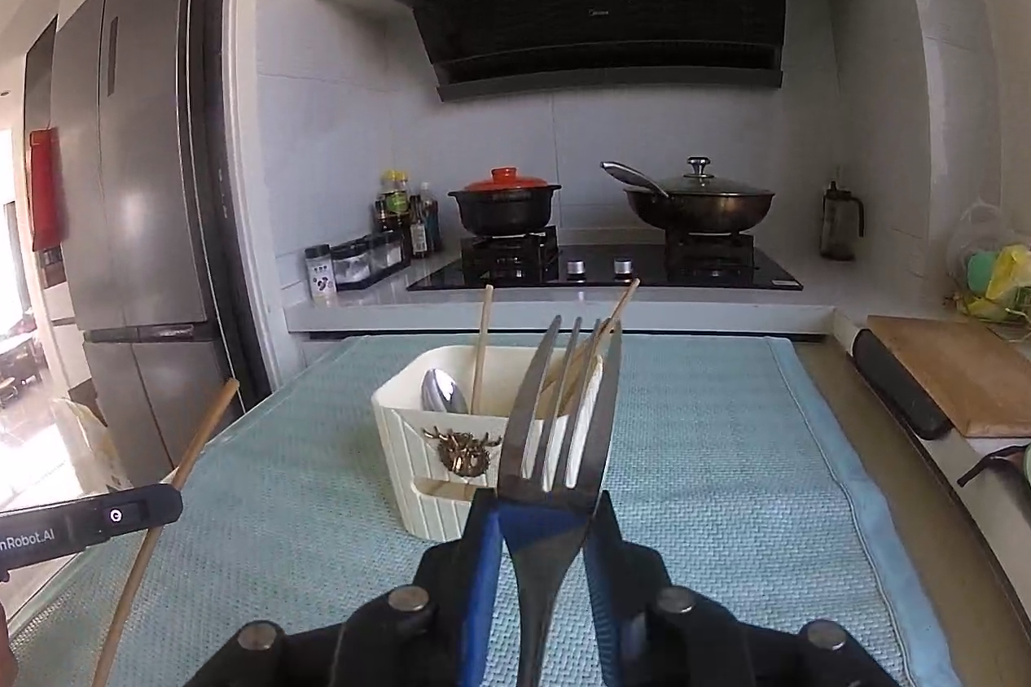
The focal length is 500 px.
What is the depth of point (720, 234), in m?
0.94
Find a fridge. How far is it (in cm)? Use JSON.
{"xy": [151, 396], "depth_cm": 108.6}
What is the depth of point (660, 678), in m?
0.07
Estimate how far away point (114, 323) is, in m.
1.03
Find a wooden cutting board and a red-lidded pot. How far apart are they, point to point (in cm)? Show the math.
Wooden cutting board: pixel (961, 360), depth ≈ 43.1 cm
Red-lidded pot: pixel (504, 205), depth ≈ 100.2 cm
Gap in the image plane ≈ 65.6 cm
Depth gap = 100.2 − 43.1 = 57.1 cm
Distance = √(gap in the image plane² + depth gap²) = √(65.6² + 57.1²) = 87.0 cm
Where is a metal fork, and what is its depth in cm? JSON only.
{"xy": [545, 518], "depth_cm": 11.2}
